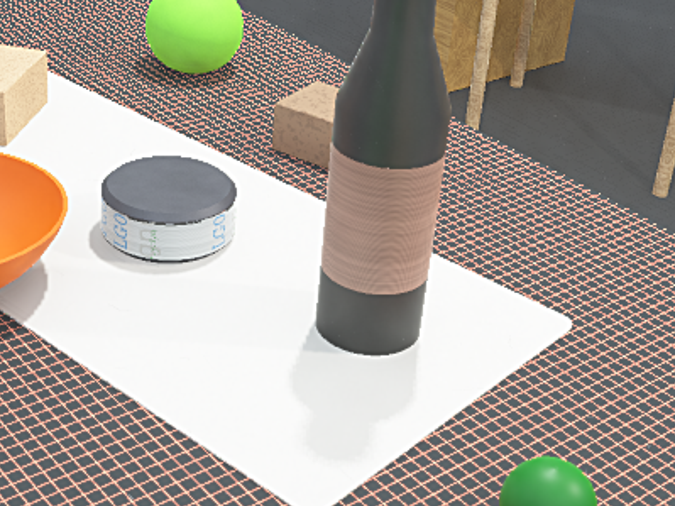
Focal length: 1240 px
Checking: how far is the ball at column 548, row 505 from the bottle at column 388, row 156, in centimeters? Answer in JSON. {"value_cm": 19}
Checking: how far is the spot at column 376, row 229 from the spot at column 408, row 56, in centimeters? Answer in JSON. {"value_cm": 9}
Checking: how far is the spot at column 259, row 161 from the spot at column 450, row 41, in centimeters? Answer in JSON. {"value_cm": 187}
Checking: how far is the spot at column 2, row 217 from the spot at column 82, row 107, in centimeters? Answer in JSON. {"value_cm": 20}
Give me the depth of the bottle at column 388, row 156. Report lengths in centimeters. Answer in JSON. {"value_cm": 62}
